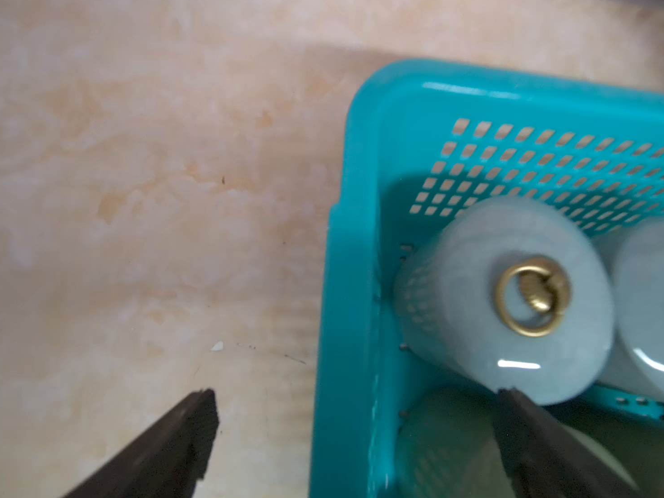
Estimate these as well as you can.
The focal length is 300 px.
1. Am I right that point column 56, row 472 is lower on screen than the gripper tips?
Yes.
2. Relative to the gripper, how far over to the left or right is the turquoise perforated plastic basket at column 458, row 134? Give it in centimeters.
The sideways correction needed to align the end effector with the turquoise perforated plastic basket at column 458, row 134 is 5.2 centimeters to the right.
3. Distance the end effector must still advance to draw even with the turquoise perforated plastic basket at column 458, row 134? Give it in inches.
Along the gripper's pointing direction, the turquoise perforated plastic basket at column 458, row 134 lies ahead of the fingertips by 3.6 inches.
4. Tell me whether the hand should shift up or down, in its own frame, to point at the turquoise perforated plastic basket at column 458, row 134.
To aim directly at the turquoise perforated plastic basket at column 458, row 134, the end effector must shift, in its own frame, up.
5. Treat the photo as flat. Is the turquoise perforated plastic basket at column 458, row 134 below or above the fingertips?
In the photo, the turquoise perforated plastic basket at column 458, row 134 is above the fingertips.
